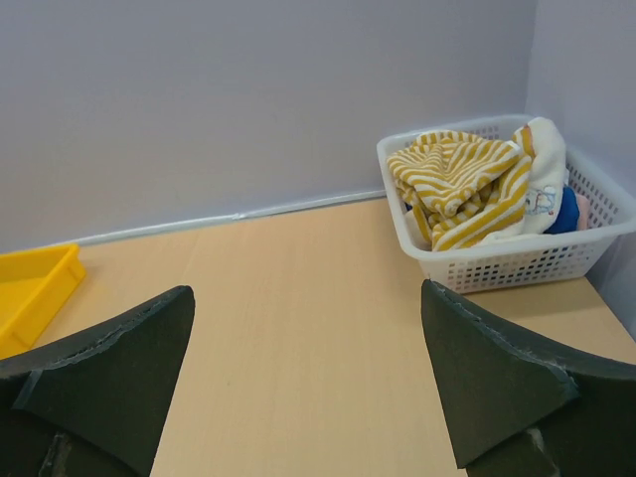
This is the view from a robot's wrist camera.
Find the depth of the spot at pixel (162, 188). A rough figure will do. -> 78 cm
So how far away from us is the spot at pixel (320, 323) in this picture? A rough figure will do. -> 52 cm
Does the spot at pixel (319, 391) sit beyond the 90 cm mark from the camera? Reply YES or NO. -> NO
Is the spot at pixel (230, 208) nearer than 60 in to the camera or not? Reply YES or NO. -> YES
